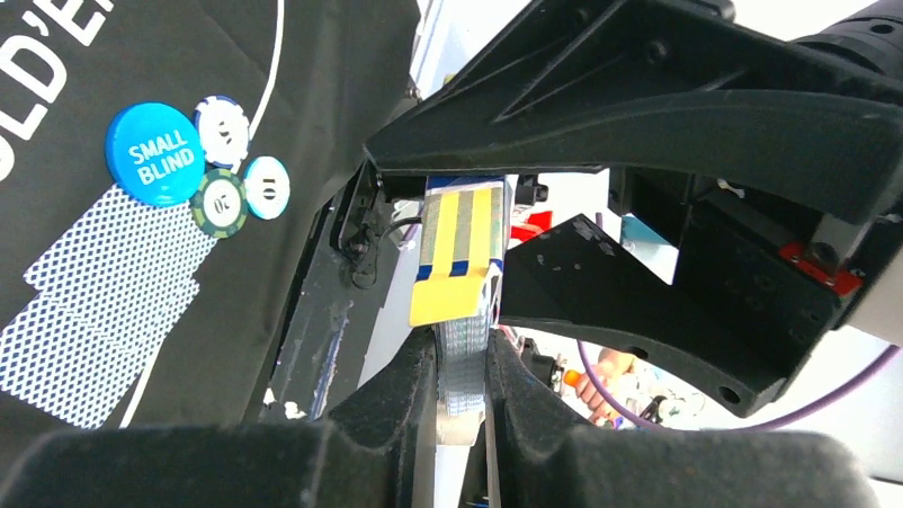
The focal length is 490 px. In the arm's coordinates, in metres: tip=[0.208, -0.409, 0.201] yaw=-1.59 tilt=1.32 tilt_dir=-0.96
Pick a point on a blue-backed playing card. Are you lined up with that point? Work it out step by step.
Blue-backed playing card: pixel (467, 344)
Where the gripper would land if it went straight down: (53, 280)
Error right in the picture ≈ -0.027 m (measured in the arm's xy plane; from this camera angle, the point appears right of the landing spot)
Error up in the picture ≈ 0.009 m (measured in the arm's xy plane; from this camera angle, the point appears below the landing spot)
Picture right, in the arm's axes = (cos(yaw), sin(yaw)) = (cos(-1.59), sin(-1.59)) = (-0.019, -1.000)
Picture up, in the arm's axes = (-sin(yaw), cos(yaw)) = (1.000, -0.019)
Move = error right × picture right + error up × picture up = -0.027 × (-0.019, -1.000) + 0.009 × (1.000, -0.019) = (0.010, 0.027) m
Goal = tip + move = (0.208, -0.409) + (0.010, 0.027) = (0.218, -0.382) m
Distance to move = √(0.010² + 0.027²) = 0.029 m
Lined up (within 0.02 m)? 0.029 ≥ 0.02, so no
